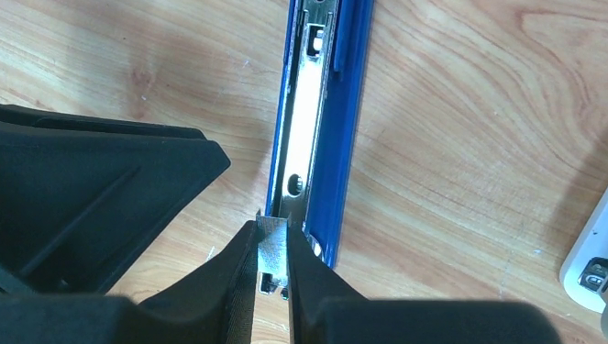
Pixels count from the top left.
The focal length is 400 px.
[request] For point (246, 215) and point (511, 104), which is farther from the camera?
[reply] point (246, 215)
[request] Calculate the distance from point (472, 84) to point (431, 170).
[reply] 0.038 metres
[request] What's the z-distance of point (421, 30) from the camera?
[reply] 0.160 metres
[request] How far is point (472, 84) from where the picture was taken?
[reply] 0.161 metres
